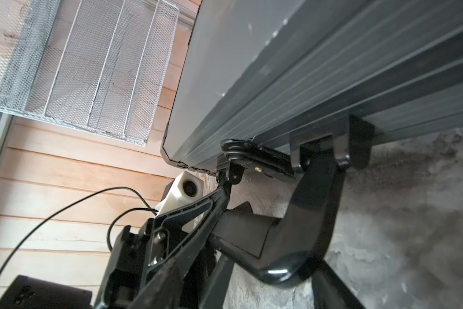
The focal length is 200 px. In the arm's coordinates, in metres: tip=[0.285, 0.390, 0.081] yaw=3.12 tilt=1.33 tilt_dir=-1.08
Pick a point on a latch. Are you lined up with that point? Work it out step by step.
Latch: pixel (251, 157)
Spot straight below the gripper: (351, 274)
Offset right in the picture ≈ 0.000 m
Offset up in the picture ≈ 0.057 m
Picture right, in the arm's axes = (cos(yaw), sin(yaw)) = (cos(3.12), sin(3.12)) = (-1.000, 0.022)
Picture up, in the arm's axes = (-sin(yaw), cos(yaw)) = (-0.022, -1.000)
Move = offset right · picture right + offset up · picture up = 0.000 · (-1.000, 0.022) + 0.057 · (-0.022, -1.000) = (-0.001, -0.057) m
Goal = tip + move = (0.285, 0.390) + (-0.001, -0.057) = (0.284, 0.333) m
Length of the move = √((-0.001)² + (-0.057)²) = 0.057 m
Lined up (within 0.02 m)? 0.057 ≥ 0.02, so no
